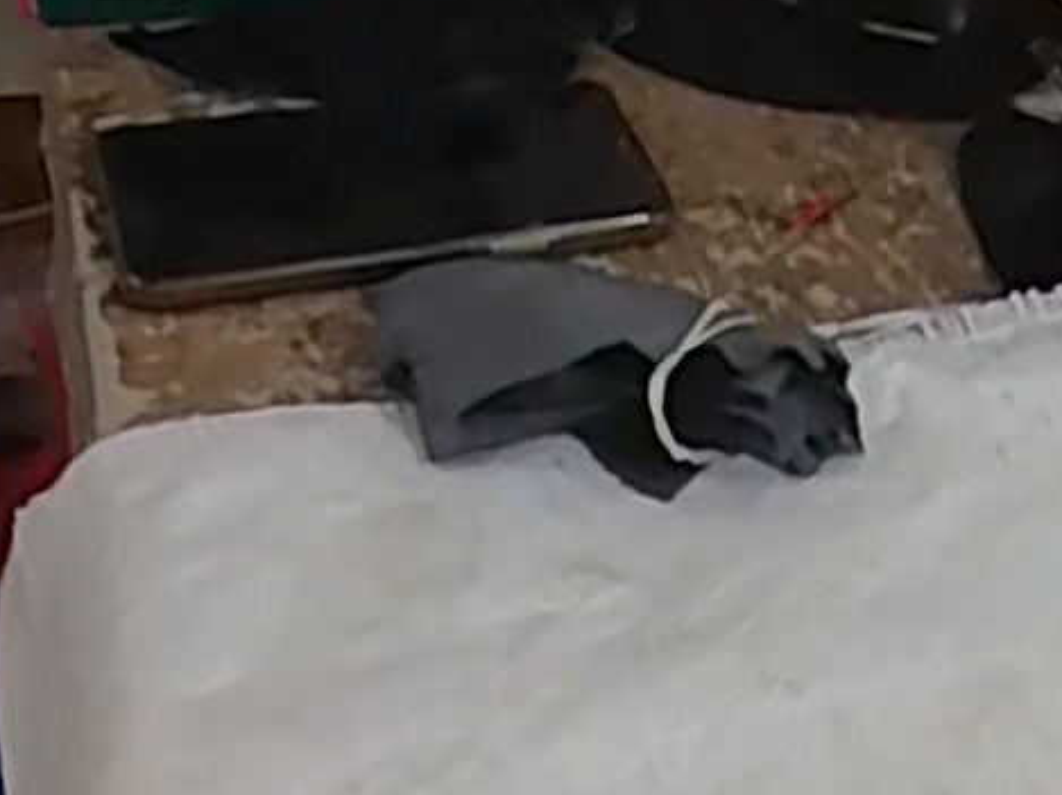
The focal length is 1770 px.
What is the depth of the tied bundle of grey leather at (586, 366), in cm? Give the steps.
Edge pixels: (374, 341), (859, 421)
Actual size: about 13.0 cm
Size in the image = sqrt((859 - 374)^2 + (421 - 341)^2) = 492 px
Depth = focal length * actual size / size in the image = 1770 * 13.0 / 492 = 46.8 cm
